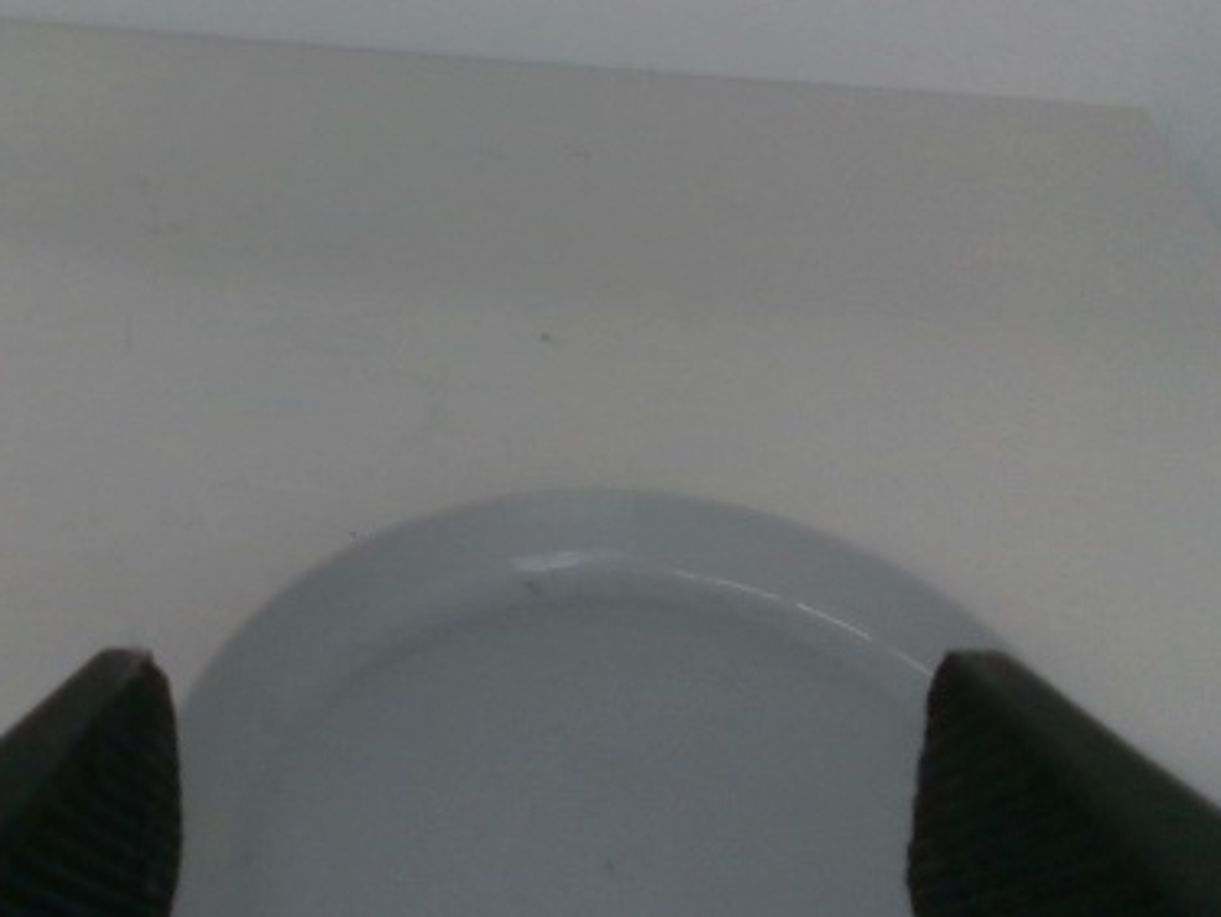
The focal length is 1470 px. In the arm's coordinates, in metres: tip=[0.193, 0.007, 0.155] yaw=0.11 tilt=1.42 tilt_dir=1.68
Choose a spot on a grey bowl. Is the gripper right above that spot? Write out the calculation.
Grey bowl: at (576, 716)
Going straight down, the gripper lands: below the image
Gap right in the image: about 0.015 m
Gap up in the image: about 0.147 m
Image right, in the arm's axes = (cos(yaw), sin(yaw)) = (cos(0.11), sin(0.11)) = (0.994, 0.110)
Image up, in the arm's axes = (-sin(yaw), cos(yaw)) = (-0.110, 0.994)
Move = gap right * image right + gap up * image up = 0.015 * (0.994, 0.110) + 0.147 * (-0.110, 0.994) = (-0.001, 0.148) m
Goal = tip + move = (0.193, 0.007) + (-0.001, 0.148) = (0.192, 0.155) m
Distance to move = sqrt((-0.001)^2 + 0.148^2) = 0.148 m
Lined up (within 0.02 m)? 0.148 >= 0.02, so no
